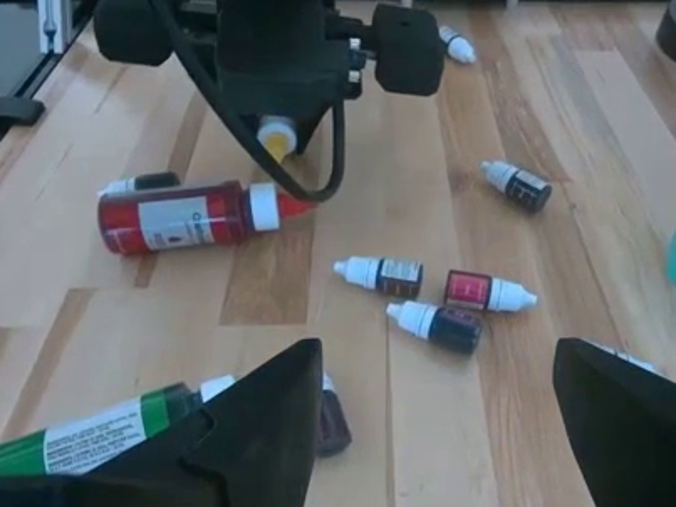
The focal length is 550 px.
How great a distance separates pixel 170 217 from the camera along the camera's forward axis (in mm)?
311

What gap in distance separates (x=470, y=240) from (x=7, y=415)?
256 mm

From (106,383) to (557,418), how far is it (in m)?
0.217

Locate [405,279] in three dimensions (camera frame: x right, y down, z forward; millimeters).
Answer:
(36, 14, 287)

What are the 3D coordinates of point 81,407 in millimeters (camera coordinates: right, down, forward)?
(-120, 72, 266)

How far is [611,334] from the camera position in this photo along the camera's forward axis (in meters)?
0.275

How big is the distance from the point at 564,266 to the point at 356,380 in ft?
0.465

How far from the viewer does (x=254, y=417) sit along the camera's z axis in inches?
2.87

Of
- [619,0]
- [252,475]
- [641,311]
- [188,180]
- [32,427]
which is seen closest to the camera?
[252,475]

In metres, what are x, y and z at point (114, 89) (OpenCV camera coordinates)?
(-0.180, -0.132, 0.461)

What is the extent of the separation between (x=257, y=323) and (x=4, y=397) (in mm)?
122

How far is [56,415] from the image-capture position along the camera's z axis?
0.264 metres

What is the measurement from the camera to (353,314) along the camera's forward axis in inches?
11.55

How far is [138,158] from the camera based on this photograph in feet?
1.301

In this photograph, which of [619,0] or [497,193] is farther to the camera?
[619,0]

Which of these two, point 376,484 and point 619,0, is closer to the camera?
point 376,484

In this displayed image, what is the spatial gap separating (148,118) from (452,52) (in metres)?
0.255

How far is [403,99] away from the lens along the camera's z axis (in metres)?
0.436

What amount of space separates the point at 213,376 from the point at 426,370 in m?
0.105

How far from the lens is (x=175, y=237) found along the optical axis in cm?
31.7

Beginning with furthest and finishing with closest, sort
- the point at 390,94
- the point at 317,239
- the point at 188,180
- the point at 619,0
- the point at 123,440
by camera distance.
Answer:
the point at 619,0 → the point at 390,94 → the point at 188,180 → the point at 317,239 → the point at 123,440

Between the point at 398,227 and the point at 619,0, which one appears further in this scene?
the point at 619,0

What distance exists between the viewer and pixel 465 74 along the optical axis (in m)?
0.459
